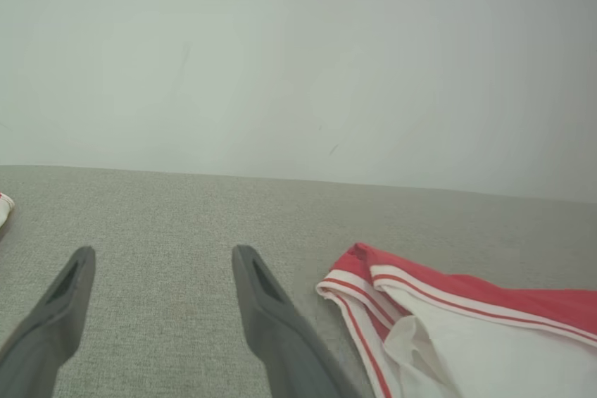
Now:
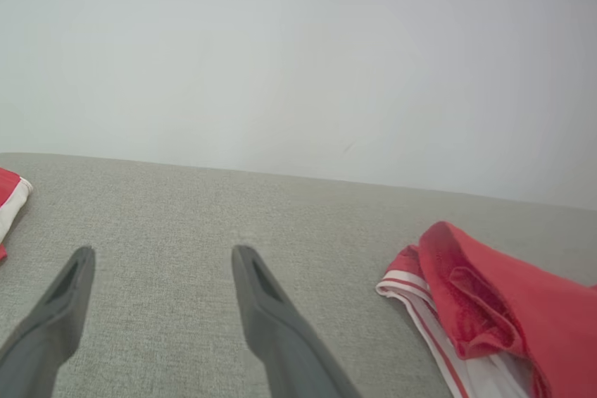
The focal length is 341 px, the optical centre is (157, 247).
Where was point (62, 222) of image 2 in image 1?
[45, 240]
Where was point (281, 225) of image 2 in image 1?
[271, 233]
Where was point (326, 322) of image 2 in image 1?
[321, 336]
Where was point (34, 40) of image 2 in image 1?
[13, 49]
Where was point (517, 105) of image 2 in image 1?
[502, 99]
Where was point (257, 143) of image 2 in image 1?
[244, 146]
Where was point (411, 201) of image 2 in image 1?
[401, 202]
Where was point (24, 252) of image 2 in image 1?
[6, 274]
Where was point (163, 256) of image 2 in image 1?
[151, 271]
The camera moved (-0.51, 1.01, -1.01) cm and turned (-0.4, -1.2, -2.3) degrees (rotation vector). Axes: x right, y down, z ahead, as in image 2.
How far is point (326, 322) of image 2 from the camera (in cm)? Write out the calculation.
Same point in image 1: (321, 336)
Lens distortion: small
Without the rotation = (321, 336) rotated by (0.4, 1.2, 2.3) degrees = (326, 341)
Disparity in y = 341 - 322 = 19 px
Pixels from centre = 341 - 247 = 94 px
Depth = (focal length · move down - pixels from centre · move ahead) / disparity = (341 · 1.01 - 94 · (-1.01)) / 19 = (344.41 - (-94.94)) / 19 = 439.35 / 19 = 23.1 cm
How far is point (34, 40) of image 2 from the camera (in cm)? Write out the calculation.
Same point in image 1: (13, 49)
Lens distortion: small
Without the rotation = (13, 49) rotated by (0.4, 1.2, 2.3) degrees = (29, 42)
Disparity in x = 29 - 34 = -5 px, too small to triangulate
Depth ≈ 53.7 cm
